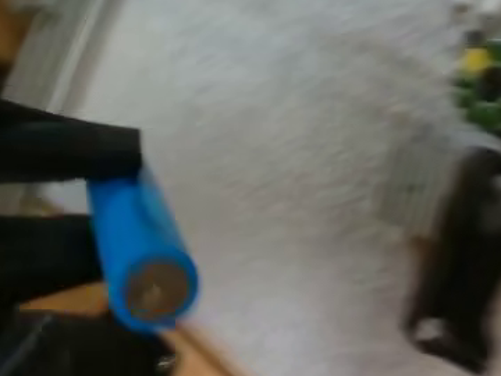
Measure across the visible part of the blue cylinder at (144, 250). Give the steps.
Real span: about 1.8 cm
Opposite edges: (100, 261), (183, 242)
Apparent span = sqrt((183 - 100)^2 + (261 - 242)^2) = 85 px
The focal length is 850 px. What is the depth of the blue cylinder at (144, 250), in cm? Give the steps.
Distance = focal length * real span / apparent span = 850 * 1.8 / 85 = 18.0 cm
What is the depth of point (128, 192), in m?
0.191
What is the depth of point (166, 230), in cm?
17.5
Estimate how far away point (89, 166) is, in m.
0.198
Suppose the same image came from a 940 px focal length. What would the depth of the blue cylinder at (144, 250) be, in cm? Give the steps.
Distance = focal length * real span / apparent span = 940 * 1.8 / 85 = 19.9 cm
